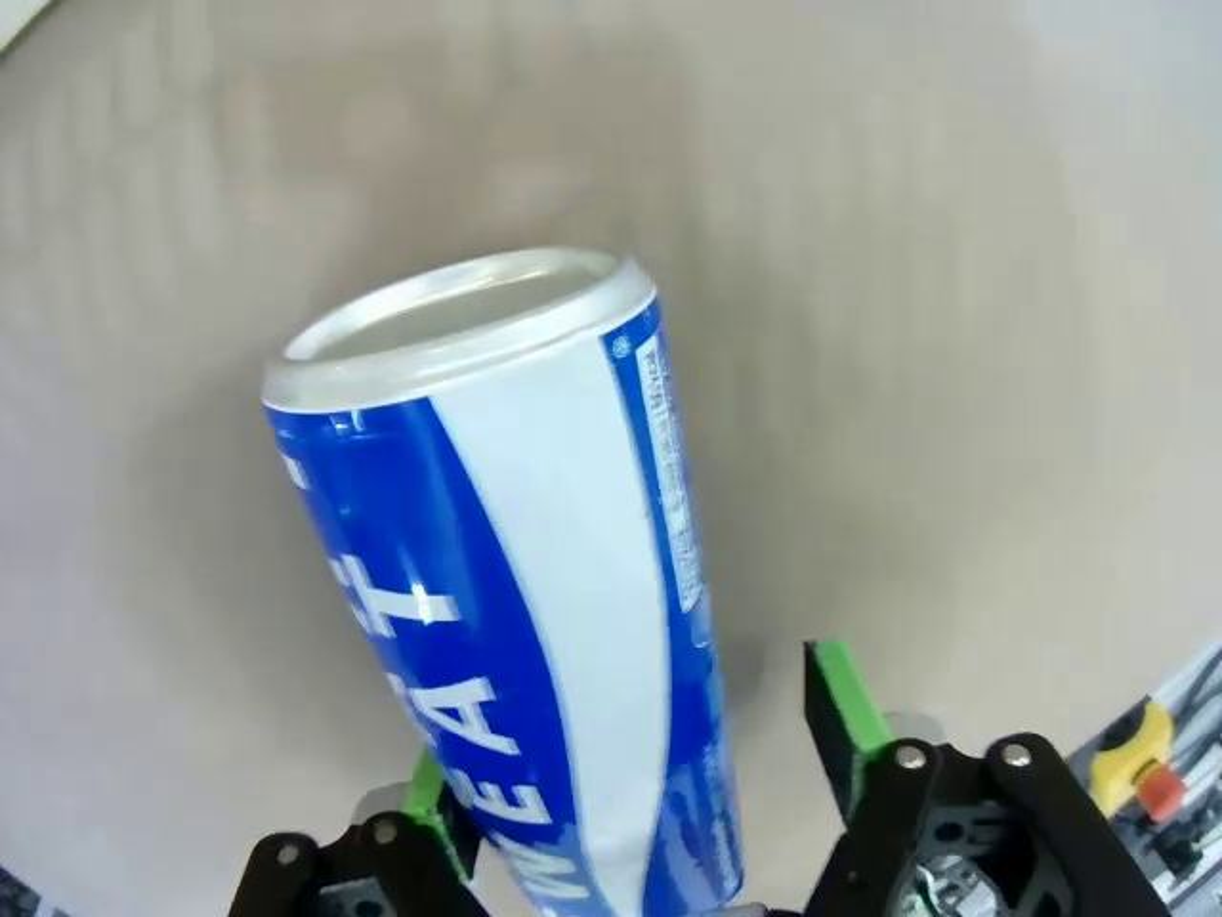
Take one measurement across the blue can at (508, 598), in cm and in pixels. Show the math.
Real span ≈ 4.7 cm
Endpoints: (359, 624), (700, 566)
Span in pixels = √((700 − 359)² + (624 − 566)²) = 346 px
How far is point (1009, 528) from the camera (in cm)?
14.6
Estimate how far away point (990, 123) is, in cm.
9.9
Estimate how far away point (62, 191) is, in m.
0.07
